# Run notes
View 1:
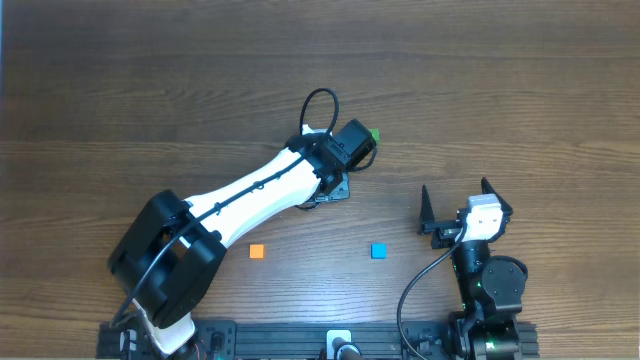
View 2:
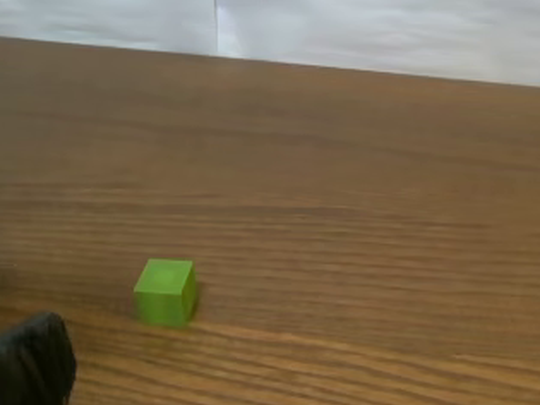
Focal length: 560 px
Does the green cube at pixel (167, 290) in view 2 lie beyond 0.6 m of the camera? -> no
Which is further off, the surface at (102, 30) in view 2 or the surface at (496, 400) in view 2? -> surface at (102, 30) in view 2
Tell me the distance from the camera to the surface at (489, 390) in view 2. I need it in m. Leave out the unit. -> 0.285
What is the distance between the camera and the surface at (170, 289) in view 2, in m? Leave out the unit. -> 0.319
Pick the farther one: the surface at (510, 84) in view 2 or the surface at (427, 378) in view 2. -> surface at (510, 84) in view 2
